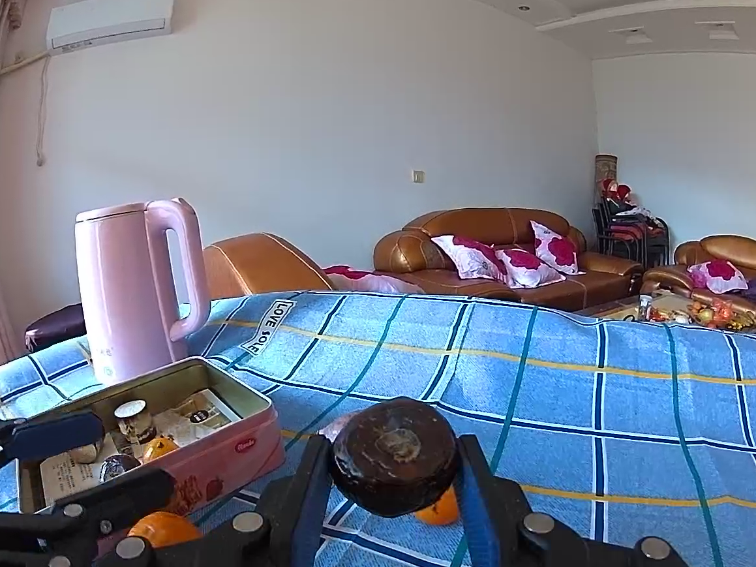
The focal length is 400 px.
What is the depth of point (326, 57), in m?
2.141
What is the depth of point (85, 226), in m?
0.356
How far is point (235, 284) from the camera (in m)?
1.216
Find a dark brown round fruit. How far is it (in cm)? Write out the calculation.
Position in the image: (396, 450)
Endpoints: (358, 504), (434, 409)
Span in the image = sqrt((434 - 358)^2 + (504 - 409)^2) = 122 px
Real span: about 3.4 cm
Distance = focal length * real span / span in the image = 400 * 3.4 / 122 = 11.1 cm
